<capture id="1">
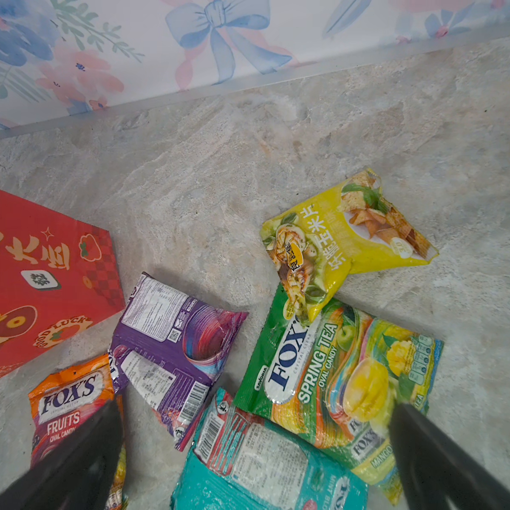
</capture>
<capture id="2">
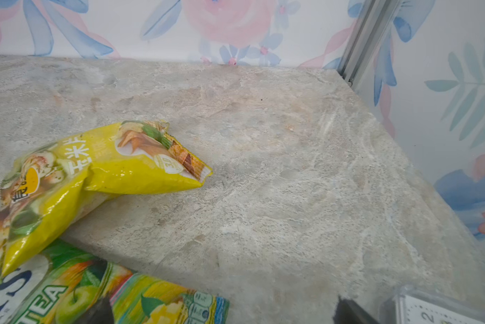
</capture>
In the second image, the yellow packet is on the left.
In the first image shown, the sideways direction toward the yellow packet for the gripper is right.
